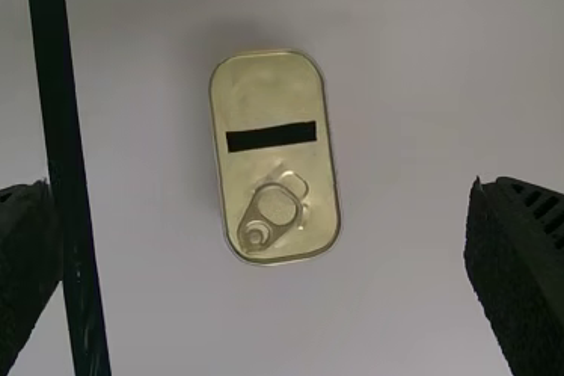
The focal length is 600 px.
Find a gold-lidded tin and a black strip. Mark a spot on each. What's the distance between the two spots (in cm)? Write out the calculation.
Gold-lidded tin: at (276, 168), depth ~ 28.3 cm
Black strip: at (68, 166), depth ~ 31.1 cm
Gap across the image ~ 11.1 cm
Depth gap = 31.1 - 28.3 = 2.8 cm
Distance = sqrt(gap across the image**2 + depth gap**2) = sqrt(11.1**2 + 2.8**2) = 11.4 cm
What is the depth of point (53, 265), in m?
0.12
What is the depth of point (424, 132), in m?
0.34
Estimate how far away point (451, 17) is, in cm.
35.2
